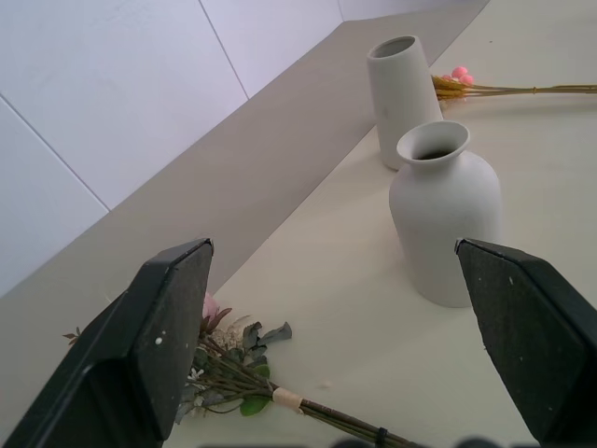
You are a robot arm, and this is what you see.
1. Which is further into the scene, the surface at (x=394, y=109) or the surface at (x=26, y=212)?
The surface at (x=26, y=212)
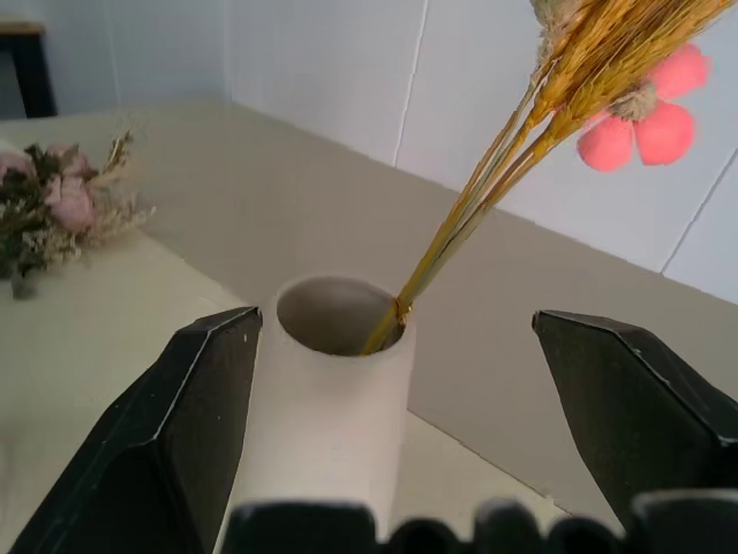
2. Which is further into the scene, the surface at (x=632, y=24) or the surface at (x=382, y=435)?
The surface at (x=382, y=435)
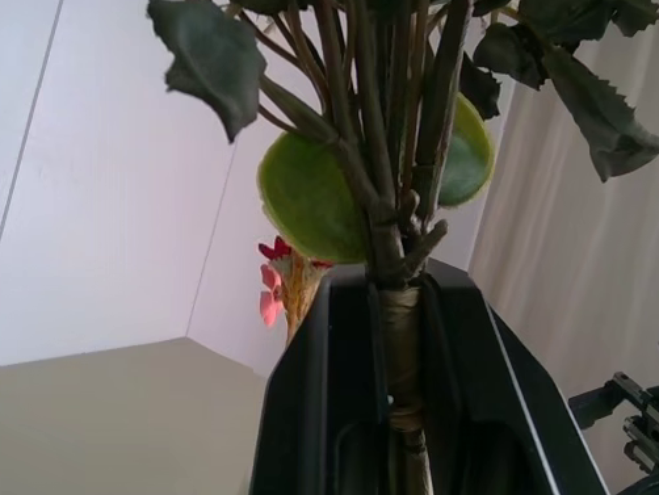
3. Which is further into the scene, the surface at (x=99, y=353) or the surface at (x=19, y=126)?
The surface at (x=99, y=353)
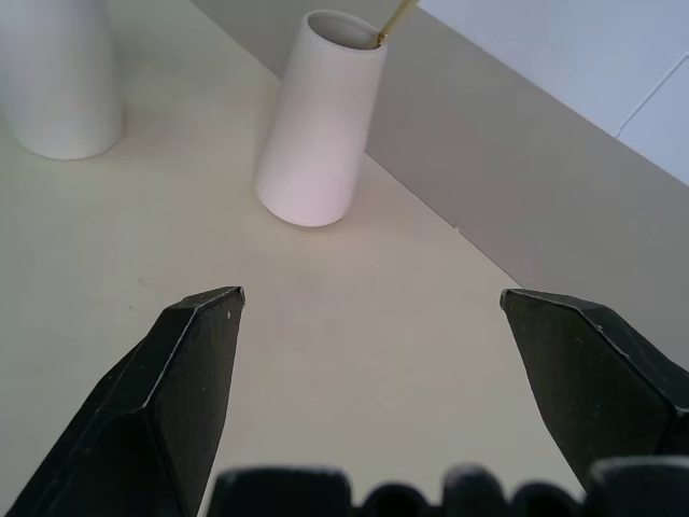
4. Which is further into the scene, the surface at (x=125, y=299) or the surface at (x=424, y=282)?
The surface at (x=424, y=282)
